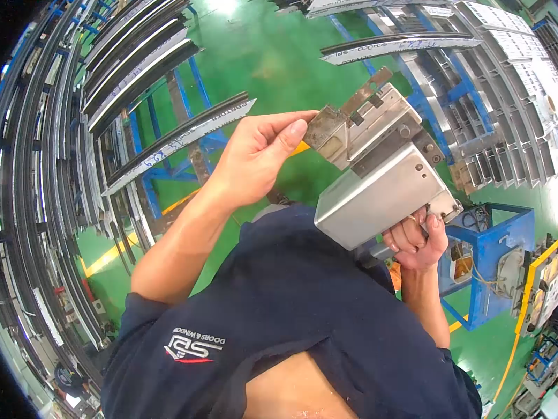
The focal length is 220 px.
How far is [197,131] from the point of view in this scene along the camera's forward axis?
61.4 centimetres

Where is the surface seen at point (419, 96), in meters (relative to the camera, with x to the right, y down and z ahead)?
(0.484, -0.406, 0.557)

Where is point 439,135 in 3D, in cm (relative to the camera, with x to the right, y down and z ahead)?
(53.3, -25.8, 54.3)

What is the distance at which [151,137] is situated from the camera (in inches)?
48.94

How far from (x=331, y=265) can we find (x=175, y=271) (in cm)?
21.3

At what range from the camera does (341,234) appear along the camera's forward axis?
0.851ft

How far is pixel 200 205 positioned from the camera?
0.743 feet

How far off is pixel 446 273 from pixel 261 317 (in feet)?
4.97

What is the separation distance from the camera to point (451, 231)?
947 mm

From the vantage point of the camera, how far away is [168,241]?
252mm

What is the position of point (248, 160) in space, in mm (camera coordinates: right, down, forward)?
(-29, -47, 202)

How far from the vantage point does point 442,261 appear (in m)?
1.11

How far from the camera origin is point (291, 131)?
0.680 ft

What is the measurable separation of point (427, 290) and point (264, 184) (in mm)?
316

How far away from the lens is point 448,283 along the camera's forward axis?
110.0cm
